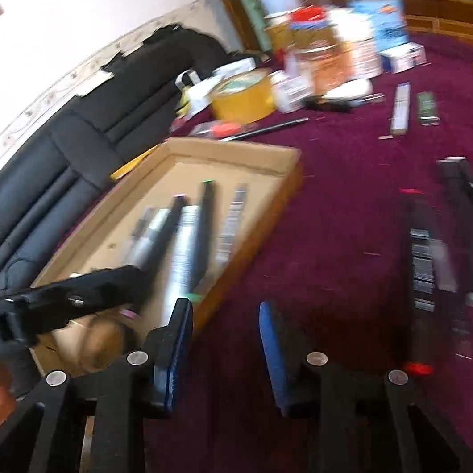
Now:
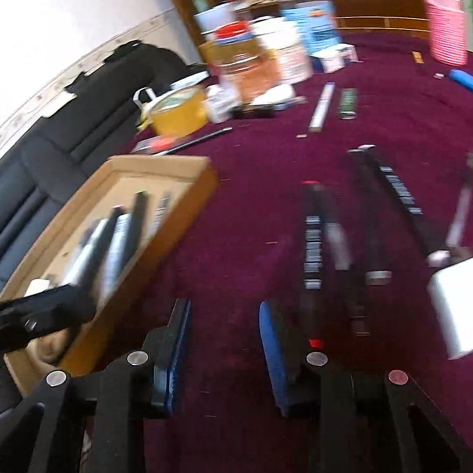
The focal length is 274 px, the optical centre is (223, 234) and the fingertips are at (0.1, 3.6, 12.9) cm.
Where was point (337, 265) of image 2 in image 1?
[442, 285]
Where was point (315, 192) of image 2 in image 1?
[416, 202]
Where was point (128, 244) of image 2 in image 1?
[199, 241]
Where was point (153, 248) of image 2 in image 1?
[239, 251]
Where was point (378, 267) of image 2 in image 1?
out of view
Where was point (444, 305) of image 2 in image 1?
out of view
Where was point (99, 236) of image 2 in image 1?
[159, 229]
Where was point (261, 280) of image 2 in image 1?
[359, 295]
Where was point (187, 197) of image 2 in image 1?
[278, 194]
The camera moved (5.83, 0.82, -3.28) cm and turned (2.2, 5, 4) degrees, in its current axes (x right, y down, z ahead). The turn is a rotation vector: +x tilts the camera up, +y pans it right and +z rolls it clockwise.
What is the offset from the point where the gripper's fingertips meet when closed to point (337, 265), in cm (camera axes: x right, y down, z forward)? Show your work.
In image 1: (442, 285)
Lens distortion: too large to triangulate
Depth ≈ 19.2 cm
Right of the camera ≈ 8.6 cm
Down from the camera ≈ 2.3 cm
From the fingertips = (right, down, depth) − fingertips = (8.6, 2.3, 19.2) − (0.1, 3.6, 12.9) = (8.5, -1.3, 6.3) cm
Between the fingers? no
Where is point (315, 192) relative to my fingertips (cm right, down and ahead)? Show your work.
In image 1: (416, 202)
Lens distortion: too large to triangulate
Depth ≈ 23.0 cm
Right of the camera ≈ 8.1 cm
Down from the camera ≈ -3.7 cm
From the fingertips = (right, down, depth) − fingertips = (8.1, -3.7, 23.0) − (0.1, 3.6, 12.9) = (8.0, -7.3, 10.1) cm
Between the fingers? no
